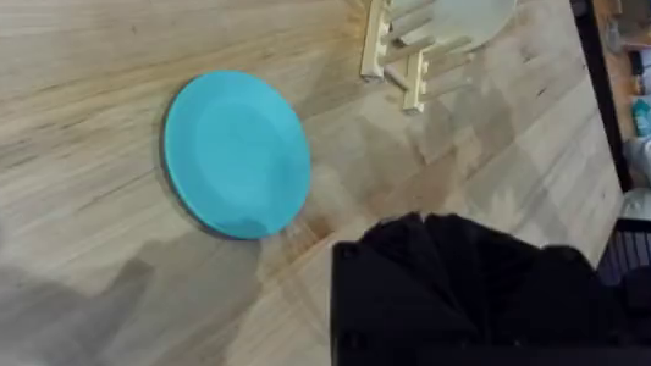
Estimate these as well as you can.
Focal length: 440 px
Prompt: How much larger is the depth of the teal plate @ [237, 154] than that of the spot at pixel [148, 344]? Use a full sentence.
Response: The offset in depth of the teal plate @ [237, 154] relative to the spot at pixel [148, 344] is 2.3 in.

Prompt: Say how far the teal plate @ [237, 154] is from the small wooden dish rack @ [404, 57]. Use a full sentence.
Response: The segment joining the teal plate @ [237, 154] and the small wooden dish rack @ [404, 57] has a length of 9.7 in.

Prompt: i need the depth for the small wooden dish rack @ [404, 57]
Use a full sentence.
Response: From the viewpoint of this photo, the small wooden dish rack @ [404, 57] is 18.4 in away.

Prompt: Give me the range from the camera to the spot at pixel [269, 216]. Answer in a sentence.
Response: The camera's distance to the spot at pixel [269, 216] comes out to 12.1 in.

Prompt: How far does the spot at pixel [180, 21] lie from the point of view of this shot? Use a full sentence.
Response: The photo places the spot at pixel [180, 21] at a depth of 11.5 in.

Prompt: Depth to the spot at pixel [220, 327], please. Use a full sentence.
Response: The spot at pixel [220, 327] lies at roughly 10.7 in from the camera.

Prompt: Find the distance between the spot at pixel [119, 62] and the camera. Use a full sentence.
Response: The distance from the camera to the spot at pixel [119, 62] is 10.2 in.

